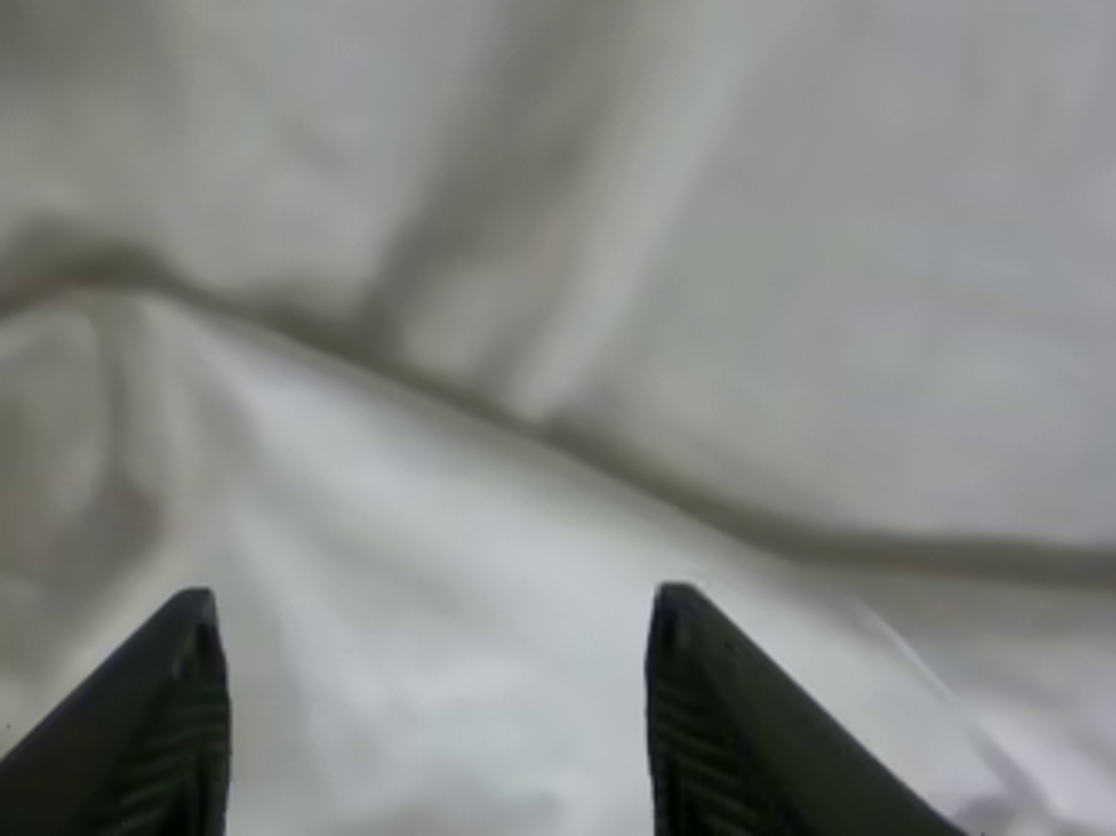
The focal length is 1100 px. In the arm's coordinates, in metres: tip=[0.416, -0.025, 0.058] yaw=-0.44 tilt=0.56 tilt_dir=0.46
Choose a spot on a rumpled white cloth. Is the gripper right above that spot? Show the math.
Rumpled white cloth: at (716, 89)
Where the gripper would land: (262, 474)
Error right in the image ≈ 0.079 m
Error up in the image ≈ 0.060 m
Image right, in the arm's axes = (cos(yaw), sin(yaw)) = (cos(-0.44), sin(-0.44)) = (0.905, -0.426)
Image up, in the arm's axes = (-sin(yaw), cos(yaw)) = (0.426, 0.905)
Move = error right · image right + error up · image up = 0.079 · (0.905, -0.426) + 0.060 · (0.426, 0.905) = (0.097, 0.021) m
Goal = tip + move = (0.416, -0.025) + (0.097, 0.021) = (0.513, -0.004) m
Length of the move = √(0.097² + 0.021²) = 0.099 m
Lined up (within 0.02 m)? 0.099 ≥ 0.02, so no
